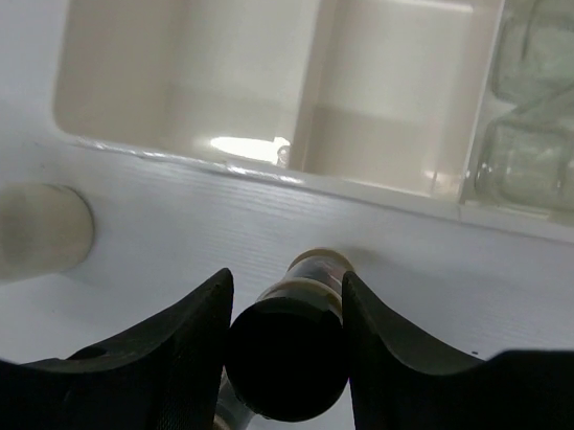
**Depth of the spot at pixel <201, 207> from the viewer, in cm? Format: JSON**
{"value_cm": 29.1}

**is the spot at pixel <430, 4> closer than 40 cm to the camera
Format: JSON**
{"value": true}

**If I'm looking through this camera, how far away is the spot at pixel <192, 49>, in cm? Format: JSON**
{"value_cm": 28.4}

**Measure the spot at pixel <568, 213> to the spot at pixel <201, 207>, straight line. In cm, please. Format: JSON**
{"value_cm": 23.8}

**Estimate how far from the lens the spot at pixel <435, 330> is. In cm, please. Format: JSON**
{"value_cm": 26.5}

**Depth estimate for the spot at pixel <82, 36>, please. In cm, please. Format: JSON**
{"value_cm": 21.1}

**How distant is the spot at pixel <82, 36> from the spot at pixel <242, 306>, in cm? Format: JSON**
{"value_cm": 18.6}

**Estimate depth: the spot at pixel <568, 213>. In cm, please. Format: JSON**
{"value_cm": 24.5}

